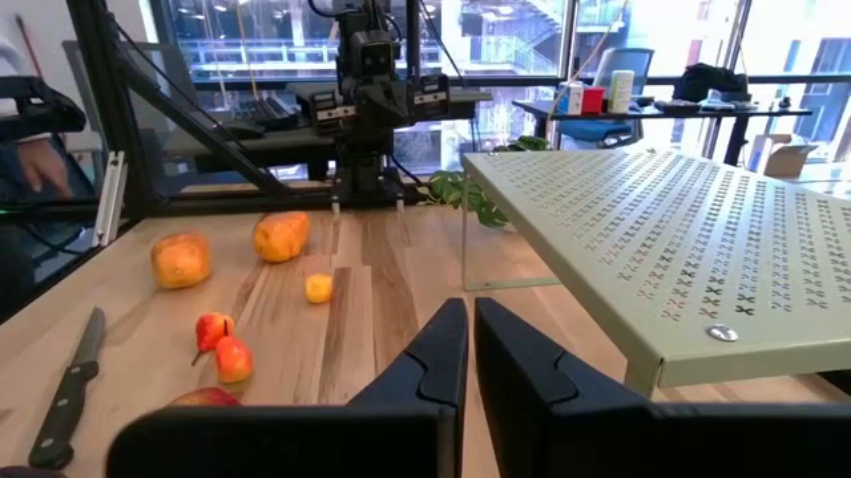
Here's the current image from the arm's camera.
Q1. Numbering the items starting from the image's right edge, which gets number 1, the red fruit at x=232, y=351 or the thin dark blade?
A1. the red fruit

Q2. Is a rightward sweep from the image centre the one that risks meeting the thin dark blade?
A2. no

Q3. Suppose the red fruit at x=232, y=351 gets nudged to the right in the picture; would it end up more centred?
A3. yes

